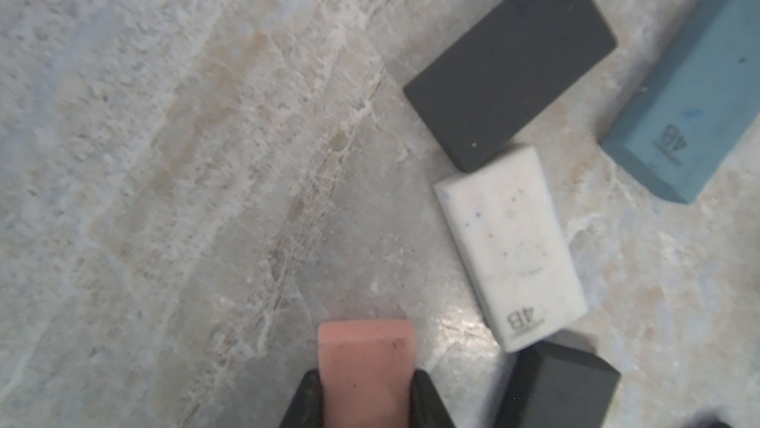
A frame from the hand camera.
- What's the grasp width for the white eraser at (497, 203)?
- 25 mm.
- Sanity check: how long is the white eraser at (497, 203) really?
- 44 mm.
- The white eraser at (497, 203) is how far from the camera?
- 83 mm.
